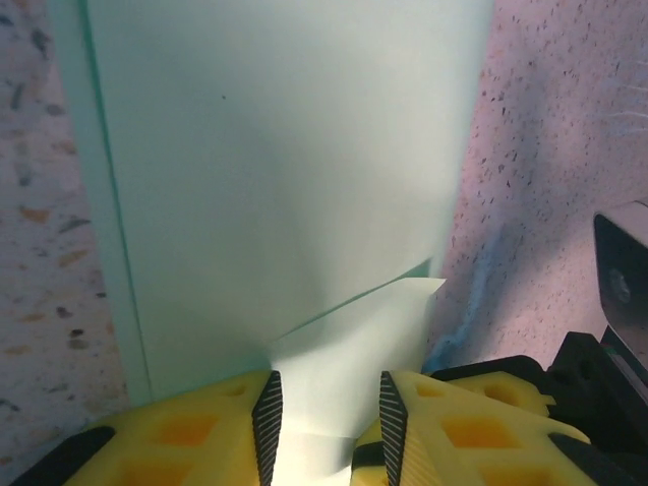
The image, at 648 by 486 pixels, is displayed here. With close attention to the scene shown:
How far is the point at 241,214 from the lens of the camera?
0.236 ft

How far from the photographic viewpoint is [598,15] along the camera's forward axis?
154 millimetres

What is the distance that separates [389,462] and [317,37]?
0.086 m

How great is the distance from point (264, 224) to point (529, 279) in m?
0.179

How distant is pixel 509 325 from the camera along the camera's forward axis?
0.210 m

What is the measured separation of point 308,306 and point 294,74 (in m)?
0.050

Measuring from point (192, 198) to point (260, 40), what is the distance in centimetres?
2.8

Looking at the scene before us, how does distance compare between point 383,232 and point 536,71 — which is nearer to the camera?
point 383,232

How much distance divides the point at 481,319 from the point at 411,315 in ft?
0.223

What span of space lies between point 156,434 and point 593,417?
4.99 inches

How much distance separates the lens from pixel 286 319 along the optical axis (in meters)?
0.089

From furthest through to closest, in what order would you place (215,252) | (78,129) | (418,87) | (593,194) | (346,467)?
(593,194) > (346,467) > (418,87) > (215,252) > (78,129)

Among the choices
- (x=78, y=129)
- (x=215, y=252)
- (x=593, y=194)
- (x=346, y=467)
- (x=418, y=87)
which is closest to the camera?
(x=78, y=129)

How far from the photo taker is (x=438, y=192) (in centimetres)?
11.6

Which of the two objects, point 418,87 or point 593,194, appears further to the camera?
point 593,194

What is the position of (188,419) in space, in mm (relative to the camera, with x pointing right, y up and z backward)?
(-23, -30, -68)

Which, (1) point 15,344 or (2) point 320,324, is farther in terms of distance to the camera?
(2) point 320,324

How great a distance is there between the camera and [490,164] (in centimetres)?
13.3

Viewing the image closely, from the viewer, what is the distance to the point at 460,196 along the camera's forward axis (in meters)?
0.126

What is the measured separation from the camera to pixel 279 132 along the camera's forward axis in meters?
0.072

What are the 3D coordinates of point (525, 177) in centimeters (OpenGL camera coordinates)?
(8.1, 2.6, -15.8)

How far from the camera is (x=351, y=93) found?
8.0 centimetres

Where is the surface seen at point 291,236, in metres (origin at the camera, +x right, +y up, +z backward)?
(-0.007, 0.001, -0.082)
